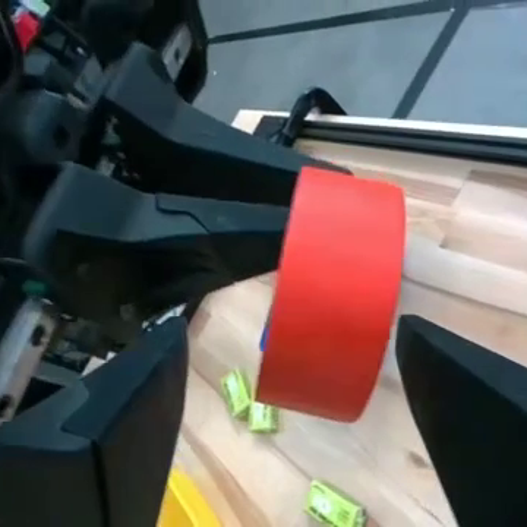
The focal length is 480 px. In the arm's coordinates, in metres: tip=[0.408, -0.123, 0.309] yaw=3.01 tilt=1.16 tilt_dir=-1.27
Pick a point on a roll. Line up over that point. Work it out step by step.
Roll: at (337, 293)
Where the gripper would land: (304, 343)
Gap right in the picture: about 0.012 m
Gap up in the picture: about 0.007 m
Picture right, in the arm's axes = (cos(yaw), sin(yaw)) = (cos(3.01), sin(3.01)) = (-0.991, 0.131)
Picture up, in the arm's axes = (-sin(yaw), cos(yaw)) = (-0.131, -0.991)
Move = gap right * picture right + gap up * picture up = 0.012 * (-0.991, 0.131) + 0.007 * (-0.131, -0.991) = (-0.013, -0.005) m
Goal = tip + move = (0.408, -0.123) + (-0.013, -0.005) = (0.395, -0.128) m
Length of the move = sqrt((-0.013)^2 + (-0.005)^2) = 0.014 m
Lined up before the move (within 0.02 m)? 0.014 < 0.02, so yes
